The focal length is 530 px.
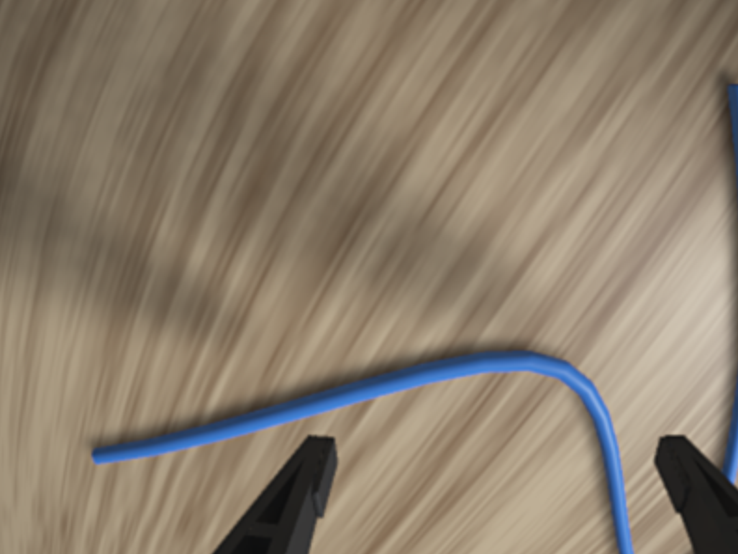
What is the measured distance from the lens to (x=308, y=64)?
11.3 cm

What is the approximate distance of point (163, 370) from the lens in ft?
0.470

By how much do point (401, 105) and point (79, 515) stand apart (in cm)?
18.2

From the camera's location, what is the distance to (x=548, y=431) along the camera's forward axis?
0.143m

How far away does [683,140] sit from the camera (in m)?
0.112

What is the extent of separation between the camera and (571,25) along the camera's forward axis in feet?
0.346

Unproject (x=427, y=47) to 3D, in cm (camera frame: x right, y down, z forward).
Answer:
(1.2, -5.1, 11.0)

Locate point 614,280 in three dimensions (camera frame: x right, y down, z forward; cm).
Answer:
(6.2, 0.1, 12.6)

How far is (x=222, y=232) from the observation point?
128 millimetres

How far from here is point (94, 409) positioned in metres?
0.150

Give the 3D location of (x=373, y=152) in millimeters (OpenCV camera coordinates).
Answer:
(1, -28, 119)

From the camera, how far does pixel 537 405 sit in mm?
140

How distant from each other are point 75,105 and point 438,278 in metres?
0.103

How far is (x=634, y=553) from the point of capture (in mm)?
162
